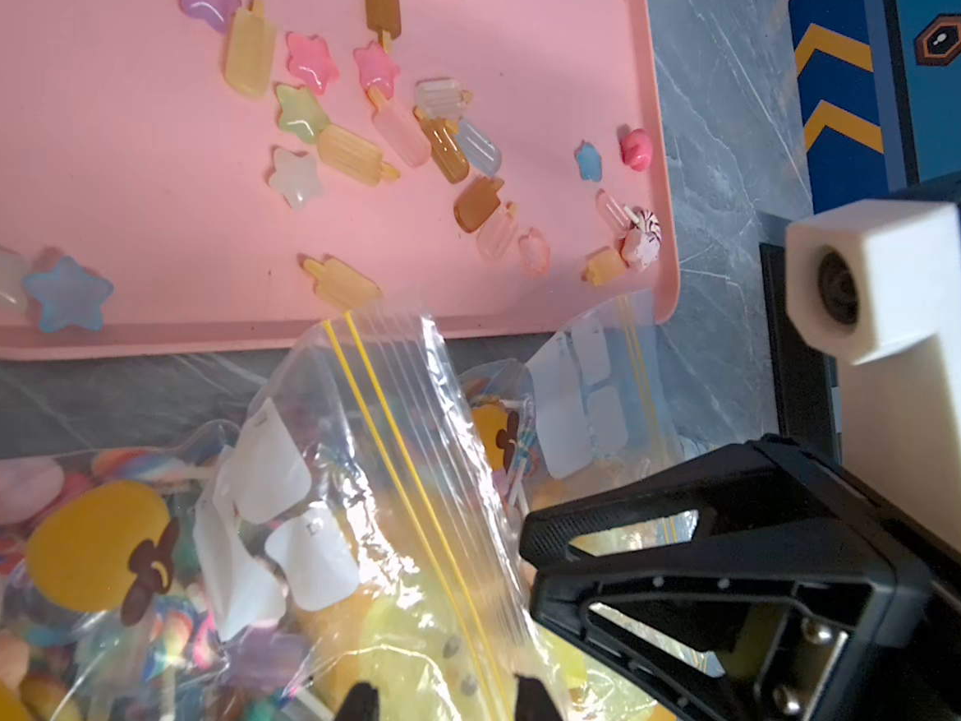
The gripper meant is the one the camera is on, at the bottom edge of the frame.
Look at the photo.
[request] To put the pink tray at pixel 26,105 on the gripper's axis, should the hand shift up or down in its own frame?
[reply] Go up.
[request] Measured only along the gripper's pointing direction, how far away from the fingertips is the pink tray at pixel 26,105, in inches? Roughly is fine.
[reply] The pink tray at pixel 26,105: 5 inches.
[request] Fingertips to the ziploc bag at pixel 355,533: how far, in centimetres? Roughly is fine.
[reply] 6 centimetres in a straight line.
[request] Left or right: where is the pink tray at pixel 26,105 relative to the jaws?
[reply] From what I can see, left.
